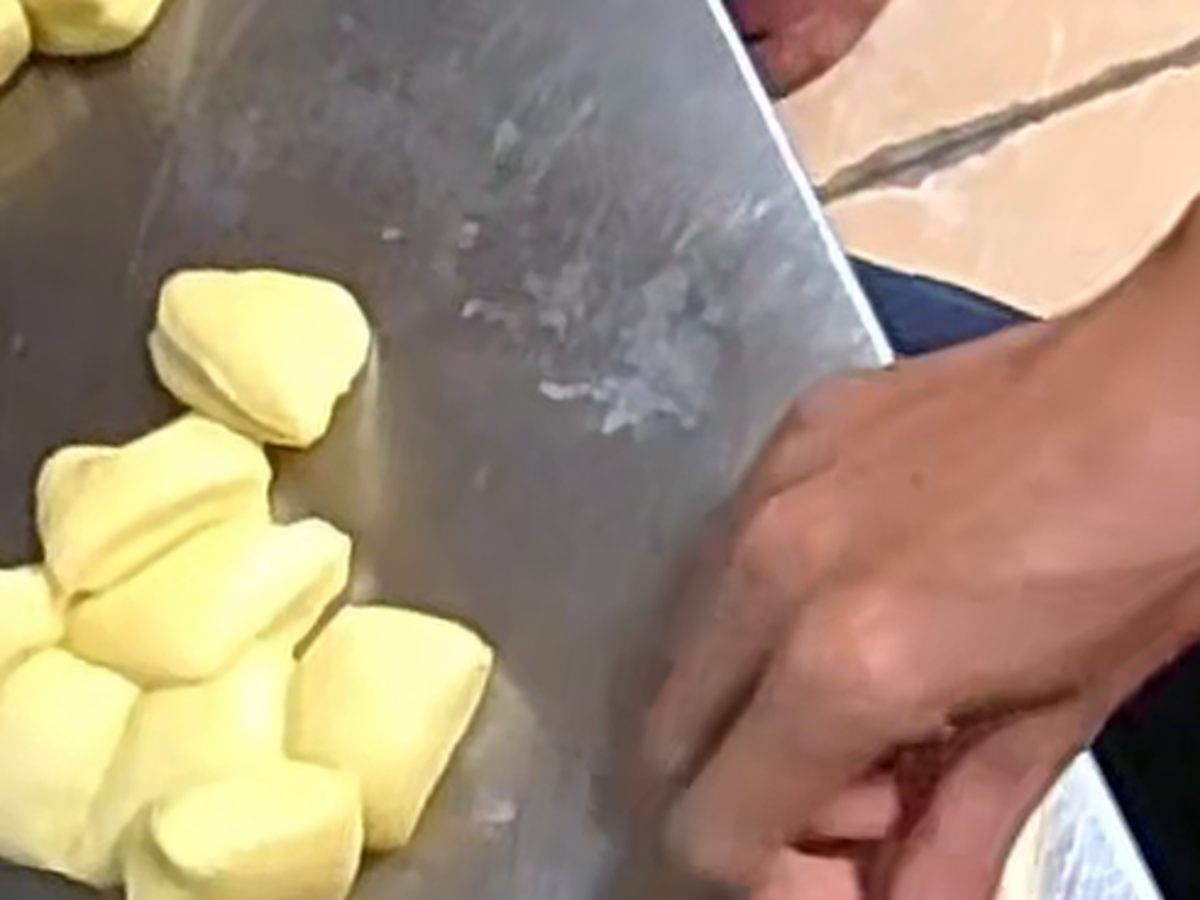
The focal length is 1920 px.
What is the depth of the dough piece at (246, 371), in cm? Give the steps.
Opposite edges: (149, 352), (372, 352)
Real size ~ 4.9 cm
Apparent size = 372 - 149 = 223 px
Distance = focal length * real size / apparent size = 1920 * 4.9 / 223 = 42.2 cm
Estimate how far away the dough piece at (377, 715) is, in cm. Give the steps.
Opposite edges: (475, 634), (366, 849)
Real size ~ 5.0 cm
Apparent size = sqrt((475 - 366)**2 + (849 - 634)**2) = 241 px
Distance = focal length * real size / apparent size = 1920 * 5.0 / 241 = 39.8 cm
